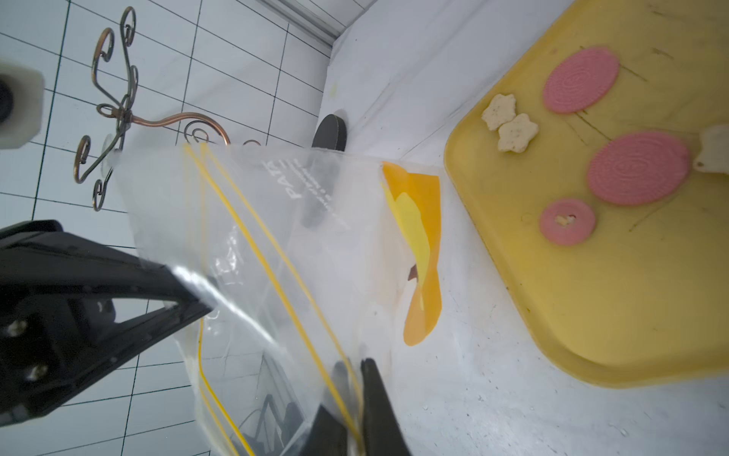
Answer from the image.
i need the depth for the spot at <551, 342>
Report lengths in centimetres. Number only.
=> 17.8
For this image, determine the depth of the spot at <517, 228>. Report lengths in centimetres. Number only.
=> 20.7
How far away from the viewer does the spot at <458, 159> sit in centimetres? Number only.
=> 26.4
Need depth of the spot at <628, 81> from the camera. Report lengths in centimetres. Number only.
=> 16.7
